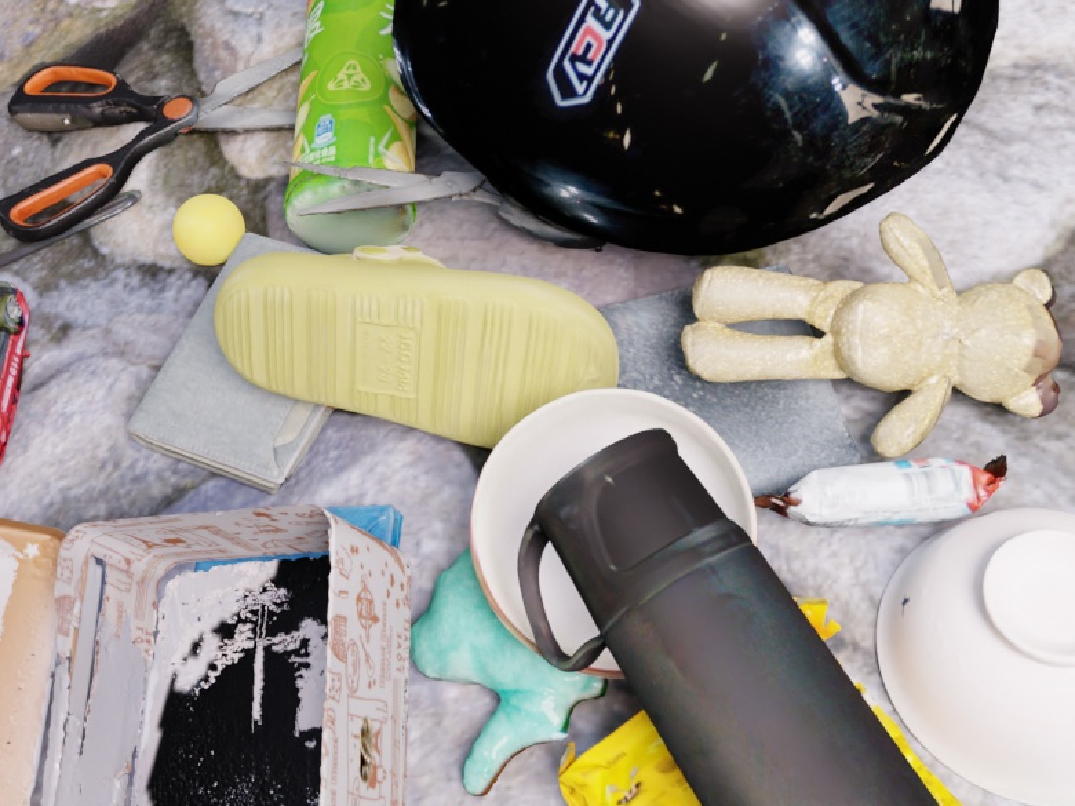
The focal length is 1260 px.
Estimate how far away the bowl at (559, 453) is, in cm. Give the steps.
Endpoints: (484, 593), (727, 443)
Real size ≈ 11.8 cm
Size in the image = sqrt((727 - 484)^2 + (593 - 443)^2) = 286 px
Distance = focal length * real size / size in the image = 1260 * 11.8 / 286 = 52.0 cm
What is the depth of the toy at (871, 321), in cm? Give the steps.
Endpoints: (691, 372), (1045, 273)
Real size ≈ 16.0 cm
Size in the image = sqrt((1045 - 691)^2 + (372 - 273)^2) = 368 px
Distance = focal length * real size / size in the image = 1260 * 16.0 / 368 = 54.8 cm
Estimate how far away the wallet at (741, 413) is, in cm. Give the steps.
Endpoints: (624, 301), (830, 466)
Real size ≈ 12.3 cm
Size in the image = sqrt((830 - 624)^2 + (466 - 301)^2) = 264 px
Distance = focal length * real size / size in the image = 1260 * 12.3 / 264 = 58.7 cm
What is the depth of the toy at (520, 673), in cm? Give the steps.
Endpoints: (426, 610), (565, 739)
Real size ≈ 8.0 cm
Size in the image = sqrt((565 - 426)^2 + (739 - 610)^2) = 190 px
Distance = focal length * real size / size in the image = 1260 * 8.0 / 190 = 53.1 cm
